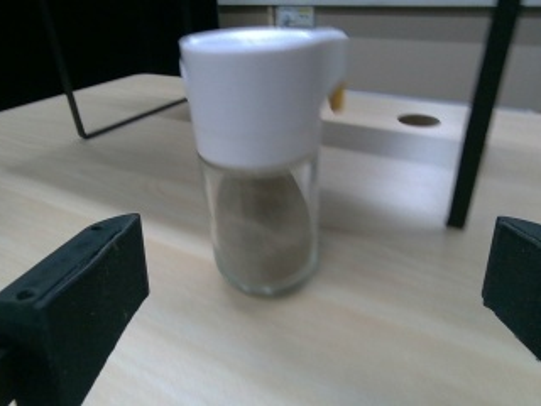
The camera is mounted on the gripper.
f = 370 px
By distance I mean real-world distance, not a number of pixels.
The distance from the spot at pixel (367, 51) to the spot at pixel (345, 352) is 149.2 centimeters.
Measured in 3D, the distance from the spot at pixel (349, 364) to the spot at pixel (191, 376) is 6.8 centimeters.
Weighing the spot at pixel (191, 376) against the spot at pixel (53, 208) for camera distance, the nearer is the spot at pixel (191, 376).
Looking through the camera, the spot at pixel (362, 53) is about 146.7 centimeters away.
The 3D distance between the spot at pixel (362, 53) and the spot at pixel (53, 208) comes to 144.0 centimeters.
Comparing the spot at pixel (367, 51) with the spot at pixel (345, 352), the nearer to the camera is the spot at pixel (345, 352).
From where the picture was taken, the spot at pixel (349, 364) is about 15.9 centimeters away.
